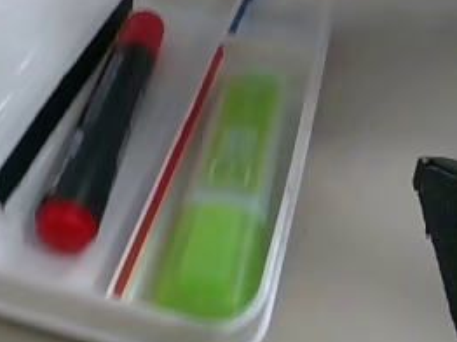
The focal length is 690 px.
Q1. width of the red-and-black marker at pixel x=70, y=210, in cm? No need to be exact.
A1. 2 cm

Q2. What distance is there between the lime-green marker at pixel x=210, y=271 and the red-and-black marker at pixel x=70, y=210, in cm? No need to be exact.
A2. 5 cm

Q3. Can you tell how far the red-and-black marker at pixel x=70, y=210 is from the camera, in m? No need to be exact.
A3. 0.21 m

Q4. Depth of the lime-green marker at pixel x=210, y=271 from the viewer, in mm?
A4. 195 mm

